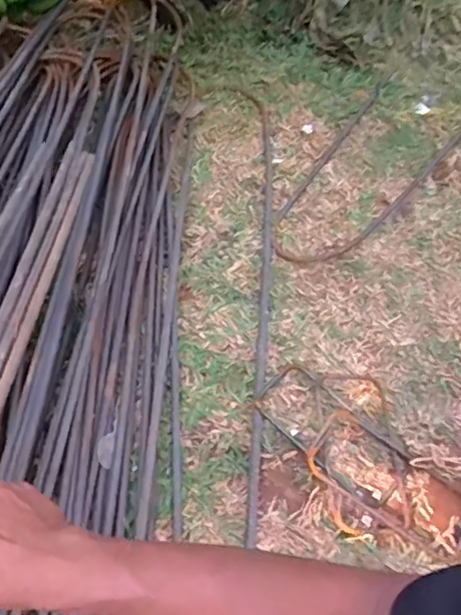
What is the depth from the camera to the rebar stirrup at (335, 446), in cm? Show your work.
Opposite edges: (286, 366), (410, 505)
True span parallel to the image plane ≈ 30.0 cm
Span in the image = sqrt((410 - 286)^2 + (505 - 366)^2) = 186 px
Focal length ≈ 580 px
Distance = focal length * true span / span in the image = 580 * 30.0 / 186 = 93.5 cm
